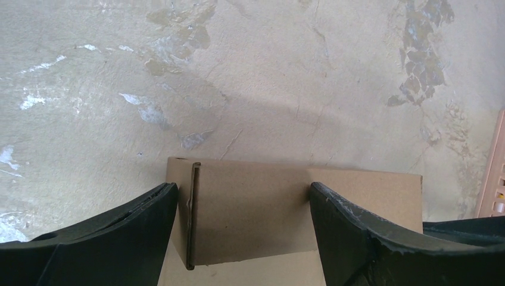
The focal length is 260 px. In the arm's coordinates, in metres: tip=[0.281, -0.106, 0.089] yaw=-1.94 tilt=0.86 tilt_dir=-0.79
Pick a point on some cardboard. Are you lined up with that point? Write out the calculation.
Cardboard: pixel (244, 220)
Going straight down, the gripper lands at: (242, 188)
Gap right in the picture ≈ -0.004 m
Gap up in the picture ≈ -0.014 m
Picture right, in the arm's axes = (cos(yaw), sin(yaw)) = (cos(-1.94), sin(-1.94)) = (-0.361, -0.933)
Picture up, in the arm's axes = (-sin(yaw), cos(yaw)) = (0.933, -0.361)
Move = gap right · picture right + gap up · picture up = -0.004 · (-0.361, -0.933) + (-0.014) · (0.933, -0.361) = (-0.012, 0.009) m
Goal = tip + move = (0.281, -0.106) + (-0.012, 0.009) = (0.269, -0.097) m
Length of the move = √((-0.012)² + 0.009²) = 0.015 m
Lined up (within 0.02 m)? 0.015 < 0.02, so yes
